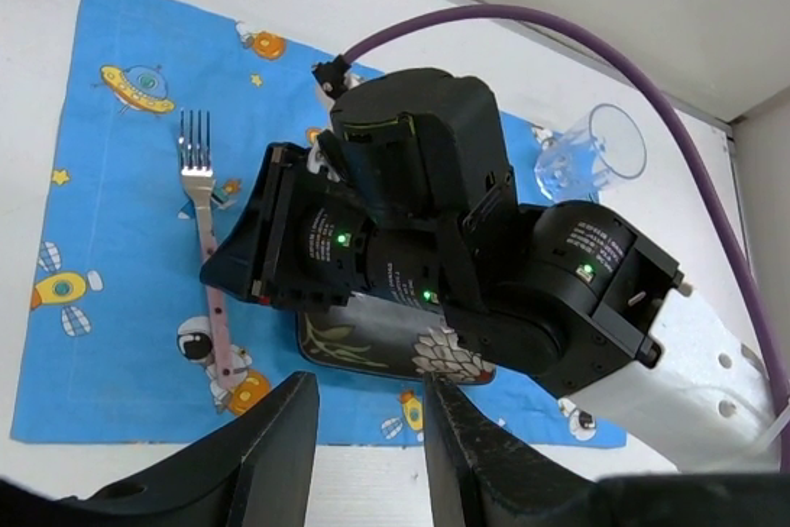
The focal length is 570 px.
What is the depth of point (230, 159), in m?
0.457
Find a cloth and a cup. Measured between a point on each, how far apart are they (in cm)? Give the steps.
Cloth: at (113, 368), depth ≈ 38.2 cm
Cup: at (602, 152), depth ≈ 57.9 cm
Difference in the image plane ≈ 45.5 cm
Depth difference = 57.9 - 38.2 = 19.7 cm
Straight-line distance = √(difference in the image plane² + depth difference²) = √(45.5² + 19.7²) = 49.6 cm
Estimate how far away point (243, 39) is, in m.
0.491
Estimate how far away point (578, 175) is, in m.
0.590
